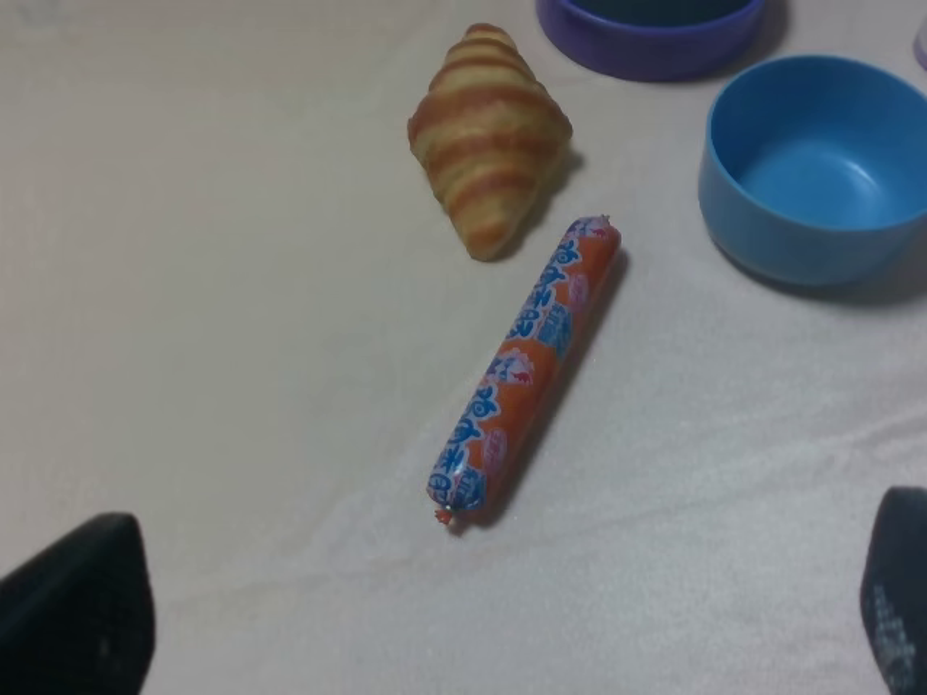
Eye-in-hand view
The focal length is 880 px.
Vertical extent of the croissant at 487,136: 1.9 inches
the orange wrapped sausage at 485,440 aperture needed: 1.1 inches
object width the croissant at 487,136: 2.9 inches
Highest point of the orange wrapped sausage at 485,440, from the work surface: 1.1 inches
